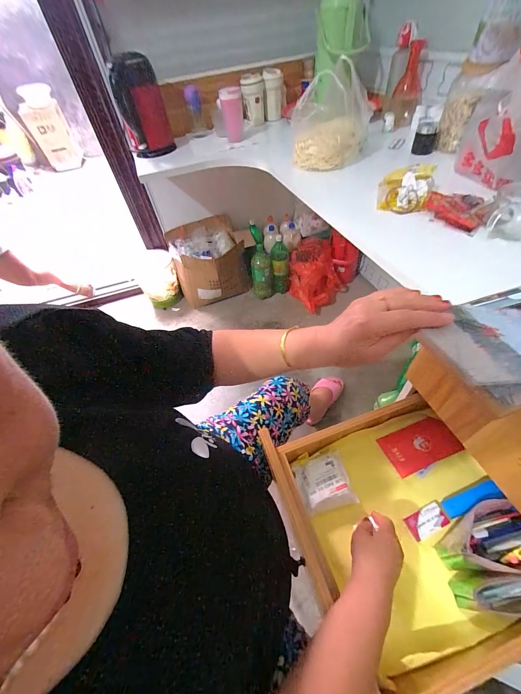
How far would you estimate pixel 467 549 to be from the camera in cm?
40.9

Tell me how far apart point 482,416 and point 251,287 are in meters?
1.258

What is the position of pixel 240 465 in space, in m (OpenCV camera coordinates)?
(-0.037, 0.224, 0.525)

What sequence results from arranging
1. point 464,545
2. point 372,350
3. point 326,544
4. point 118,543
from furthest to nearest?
point 326,544 > point 464,545 > point 372,350 > point 118,543

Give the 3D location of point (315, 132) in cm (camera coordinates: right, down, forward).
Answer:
(15.1, -59.4, 76.8)

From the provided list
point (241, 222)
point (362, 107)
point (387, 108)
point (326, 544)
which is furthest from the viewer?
point (241, 222)

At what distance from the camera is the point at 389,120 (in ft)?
3.076

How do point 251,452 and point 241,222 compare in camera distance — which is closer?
point 251,452

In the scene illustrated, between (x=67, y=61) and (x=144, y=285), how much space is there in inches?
35.30

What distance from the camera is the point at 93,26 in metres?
0.941

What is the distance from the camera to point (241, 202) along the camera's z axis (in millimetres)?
1405

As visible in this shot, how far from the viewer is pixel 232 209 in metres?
1.435

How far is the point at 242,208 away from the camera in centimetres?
143.5

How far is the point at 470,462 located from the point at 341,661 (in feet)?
1.448

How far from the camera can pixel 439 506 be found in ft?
1.671

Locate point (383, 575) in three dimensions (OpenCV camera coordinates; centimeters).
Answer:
(15.8, 29.2, 35.4)

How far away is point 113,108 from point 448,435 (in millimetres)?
1498

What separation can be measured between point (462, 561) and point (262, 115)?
4.731 ft

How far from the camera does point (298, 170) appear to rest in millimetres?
833

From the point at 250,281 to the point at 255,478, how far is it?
3.848 ft

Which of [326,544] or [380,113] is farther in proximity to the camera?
[380,113]

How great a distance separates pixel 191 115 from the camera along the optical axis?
111.5 centimetres

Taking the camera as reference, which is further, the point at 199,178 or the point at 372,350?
the point at 199,178
